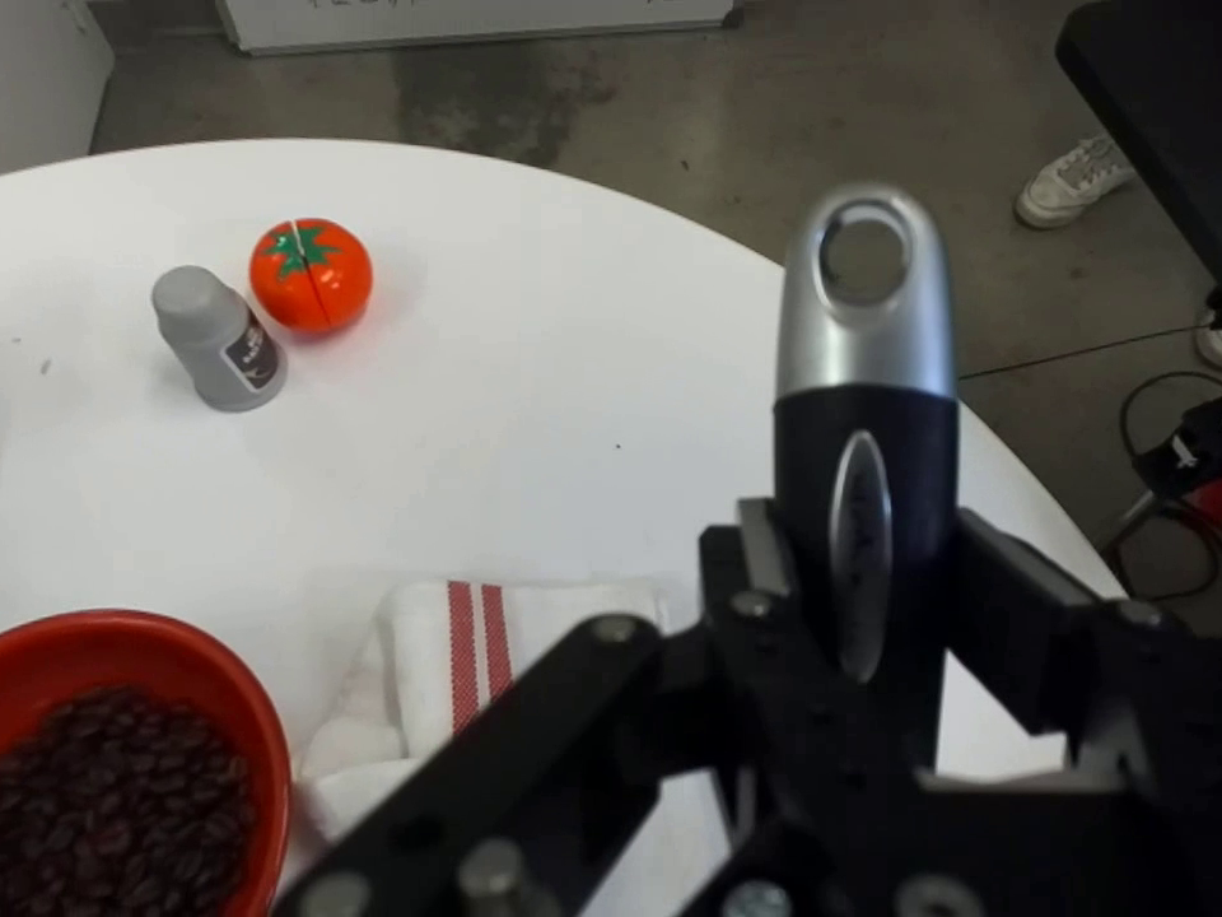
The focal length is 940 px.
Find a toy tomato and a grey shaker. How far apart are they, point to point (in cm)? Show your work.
Toy tomato: at (311, 275), depth ≈ 45.9 cm
Grey shaker: at (220, 336), depth ≈ 42.6 cm
Difference across the image ≈ 4.4 cm
Depth difference = 45.9 − 42.6 = 3.3 cm
Total distance = √(difference across the image² + depth difference²) = √(4.4² + 3.3²) = 5.5 cm
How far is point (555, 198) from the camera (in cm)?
54.5
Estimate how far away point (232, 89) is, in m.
1.722
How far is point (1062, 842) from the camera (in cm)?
8.7
